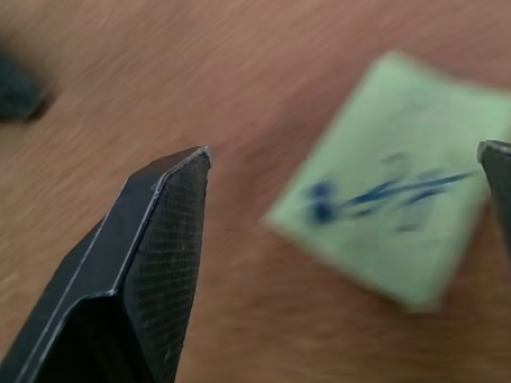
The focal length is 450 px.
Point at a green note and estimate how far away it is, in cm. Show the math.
Pixel: (408, 198)
Edge pixels: (325, 132), (481, 208)
Span in pixels = √((481 − 325)² + (208 − 132)²) = 174 px
Physical span ≈ 5.3 cm
Depth = focal length × physical span ÷ span in pixels = 450 × 5.3 ÷ 174 = 13.7 cm
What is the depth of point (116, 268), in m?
0.060
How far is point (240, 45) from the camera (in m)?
0.171
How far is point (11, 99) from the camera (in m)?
0.156
